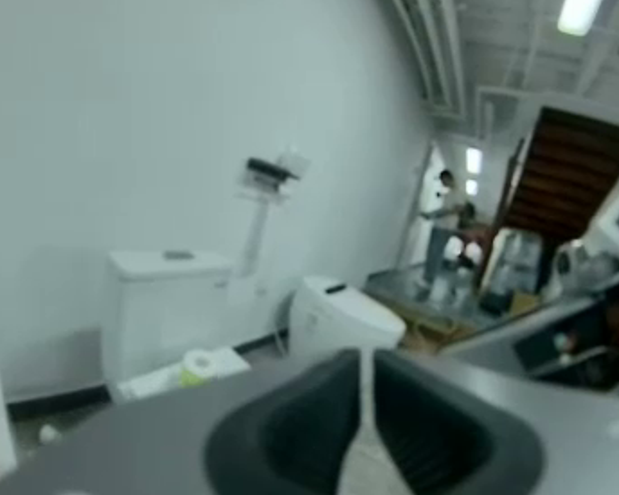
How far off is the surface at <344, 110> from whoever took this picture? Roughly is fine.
1.63 metres
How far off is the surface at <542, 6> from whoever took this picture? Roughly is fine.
0.92 metres
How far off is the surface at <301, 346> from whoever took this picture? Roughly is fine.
1.60 metres
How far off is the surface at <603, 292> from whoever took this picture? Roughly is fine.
0.10 metres
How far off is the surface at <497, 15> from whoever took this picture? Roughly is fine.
1.36 metres
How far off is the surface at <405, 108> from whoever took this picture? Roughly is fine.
2.38 metres
